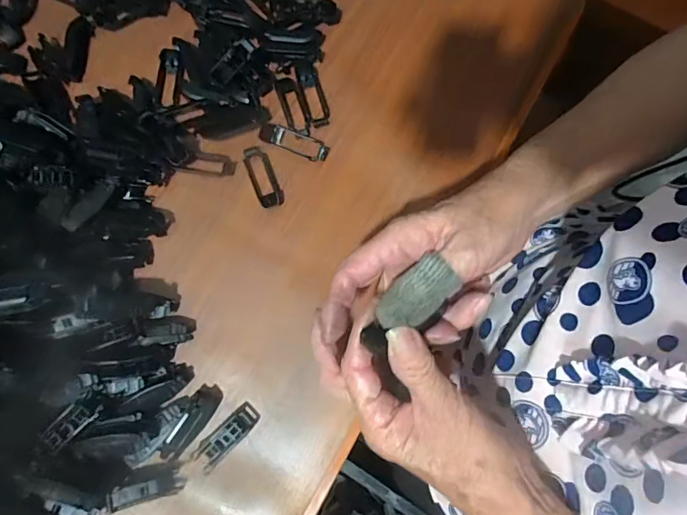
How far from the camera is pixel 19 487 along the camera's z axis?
0.929ft

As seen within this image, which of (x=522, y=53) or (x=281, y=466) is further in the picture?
(x=522, y=53)

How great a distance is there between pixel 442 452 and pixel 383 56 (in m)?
0.342

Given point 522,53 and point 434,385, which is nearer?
point 434,385

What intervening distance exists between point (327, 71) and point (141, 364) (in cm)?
28.6

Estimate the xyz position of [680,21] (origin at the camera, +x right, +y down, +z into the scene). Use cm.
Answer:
(33.3, -23.4, 44.0)

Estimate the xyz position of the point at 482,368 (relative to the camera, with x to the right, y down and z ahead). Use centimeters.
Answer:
(11.5, 9.2, 36.8)

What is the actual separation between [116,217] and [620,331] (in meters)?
0.349

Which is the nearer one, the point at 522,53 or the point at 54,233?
the point at 54,233

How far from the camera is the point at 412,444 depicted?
0.237m

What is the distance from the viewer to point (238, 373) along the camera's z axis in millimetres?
340

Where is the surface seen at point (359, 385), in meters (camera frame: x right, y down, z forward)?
(0.009, 0.071, 0.247)

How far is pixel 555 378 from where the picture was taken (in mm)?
294

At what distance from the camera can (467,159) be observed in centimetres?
38.3

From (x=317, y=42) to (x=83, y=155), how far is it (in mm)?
215

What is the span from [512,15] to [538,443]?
38.8 cm

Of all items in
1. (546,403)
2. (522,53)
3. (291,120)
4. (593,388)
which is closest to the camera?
(593,388)

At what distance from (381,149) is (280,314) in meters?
0.163

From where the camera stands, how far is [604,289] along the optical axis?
283 millimetres

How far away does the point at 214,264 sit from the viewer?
355 millimetres

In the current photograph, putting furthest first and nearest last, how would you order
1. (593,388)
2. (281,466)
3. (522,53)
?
1. (522,53)
2. (281,466)
3. (593,388)

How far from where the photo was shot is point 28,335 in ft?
0.975

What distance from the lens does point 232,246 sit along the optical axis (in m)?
0.358
